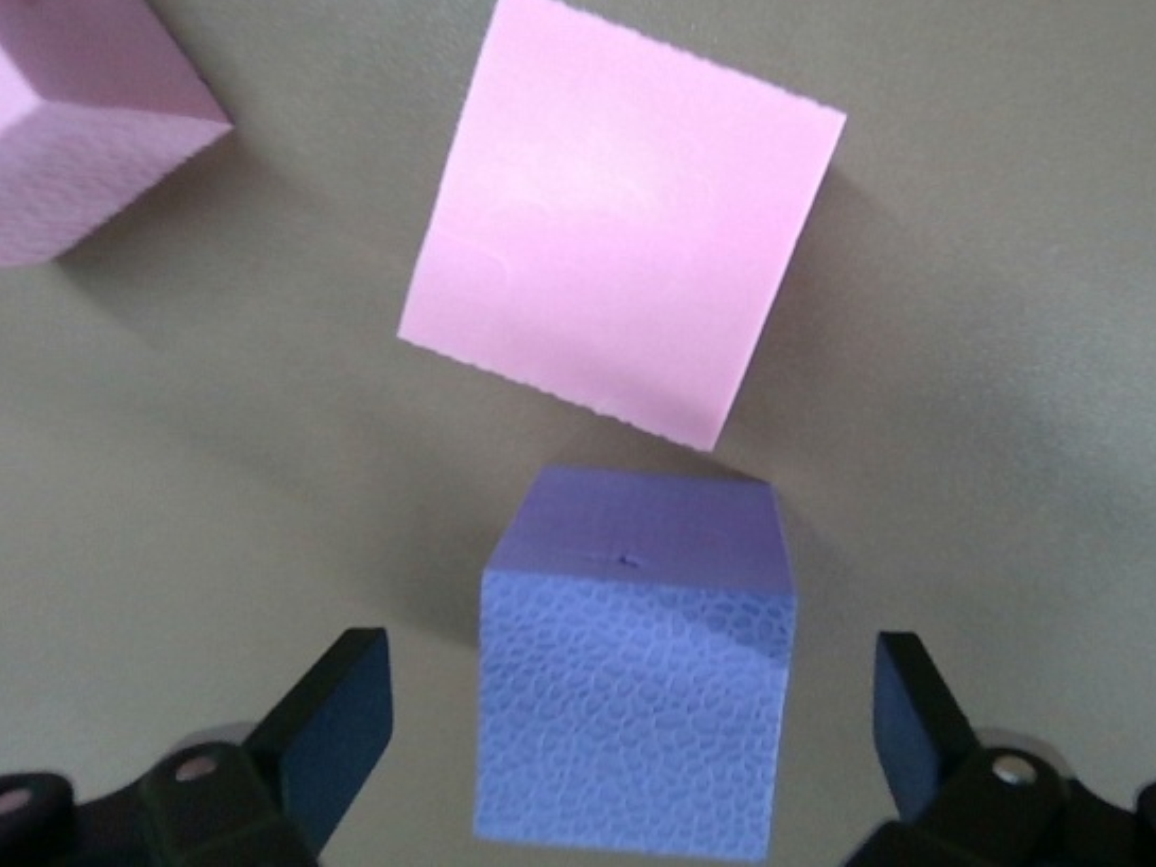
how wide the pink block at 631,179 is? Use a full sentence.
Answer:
In reality, the pink block at 631,179 is 0.060 metres wide.
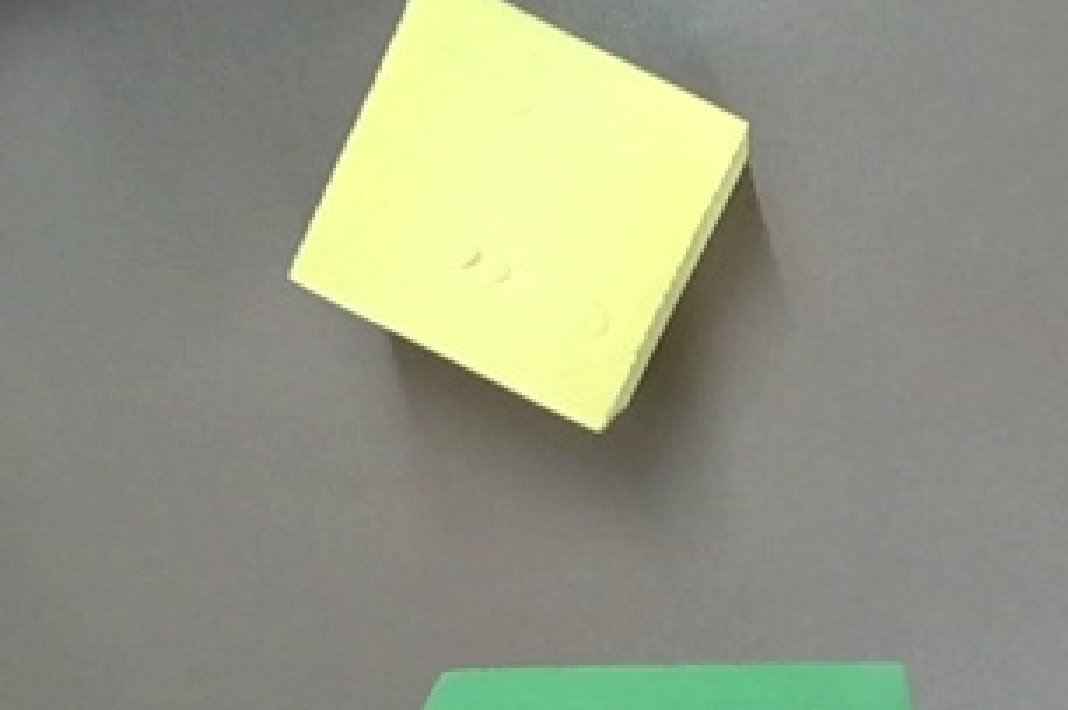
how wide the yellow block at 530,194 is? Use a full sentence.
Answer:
In reality, the yellow block at 530,194 is 0.063 metres wide.
